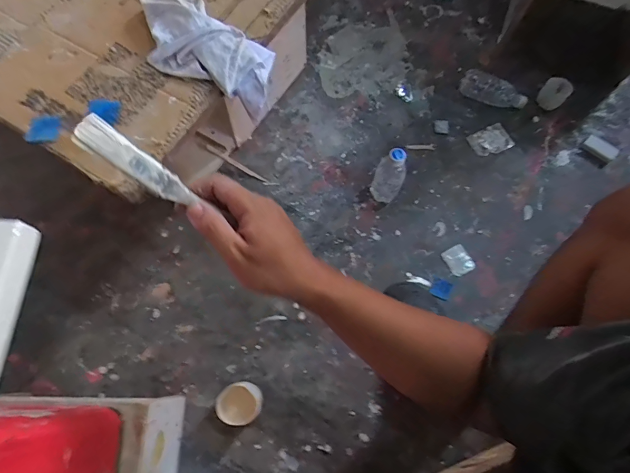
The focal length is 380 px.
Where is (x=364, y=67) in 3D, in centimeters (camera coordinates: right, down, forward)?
(13.2, -45.4, 103.2)

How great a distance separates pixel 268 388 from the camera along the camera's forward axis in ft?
2.42

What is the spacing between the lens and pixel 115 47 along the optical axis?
51.1 centimetres

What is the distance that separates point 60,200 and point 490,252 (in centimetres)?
96.0

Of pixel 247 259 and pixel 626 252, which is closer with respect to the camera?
pixel 247 259

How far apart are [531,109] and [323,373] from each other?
2.595 feet

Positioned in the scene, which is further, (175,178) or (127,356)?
(127,356)

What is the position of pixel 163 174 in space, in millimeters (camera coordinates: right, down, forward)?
(-133, -54, 337)

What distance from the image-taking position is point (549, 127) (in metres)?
0.94

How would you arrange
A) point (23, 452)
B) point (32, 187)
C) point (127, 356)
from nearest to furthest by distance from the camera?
point (23, 452) < point (127, 356) < point (32, 187)

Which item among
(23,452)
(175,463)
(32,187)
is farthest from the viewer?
(32,187)

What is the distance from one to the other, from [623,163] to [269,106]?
854 mm

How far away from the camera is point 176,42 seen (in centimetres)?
48.7

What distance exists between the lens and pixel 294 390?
742 millimetres

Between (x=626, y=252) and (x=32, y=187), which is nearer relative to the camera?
(x=626, y=252)

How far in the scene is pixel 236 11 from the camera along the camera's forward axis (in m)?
0.54

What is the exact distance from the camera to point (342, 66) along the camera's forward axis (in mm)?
1031

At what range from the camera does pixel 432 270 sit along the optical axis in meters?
0.83

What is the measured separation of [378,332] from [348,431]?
1.399ft

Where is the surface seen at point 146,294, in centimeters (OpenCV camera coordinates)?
(-35.4, 12.2, 80.9)

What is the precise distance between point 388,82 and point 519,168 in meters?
0.39

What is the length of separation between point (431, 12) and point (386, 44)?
0.597 feet

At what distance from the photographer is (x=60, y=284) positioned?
0.80 m
